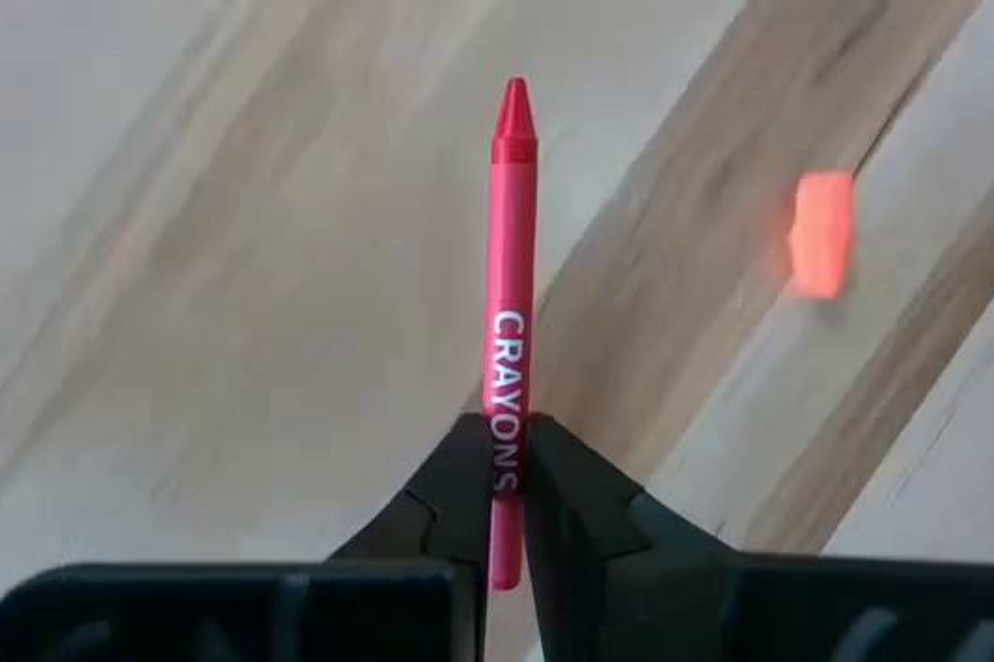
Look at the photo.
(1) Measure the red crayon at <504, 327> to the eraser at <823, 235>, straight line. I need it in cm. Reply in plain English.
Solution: Measured in 3D, the distance from the red crayon at <504, 327> to the eraser at <823, 235> is 7.9 centimetres.
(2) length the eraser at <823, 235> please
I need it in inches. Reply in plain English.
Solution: The actual length of the eraser at <823, 235> is close to 1.1 inches.
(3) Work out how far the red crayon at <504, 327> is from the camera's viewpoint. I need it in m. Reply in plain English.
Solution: The estimated depth of the red crayon at <504, 327> from the camera is 0.098 metres.
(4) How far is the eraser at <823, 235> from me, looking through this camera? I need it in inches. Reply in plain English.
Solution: The z-distance from the camera to the eraser at <823, 235> is 5.0 inches.
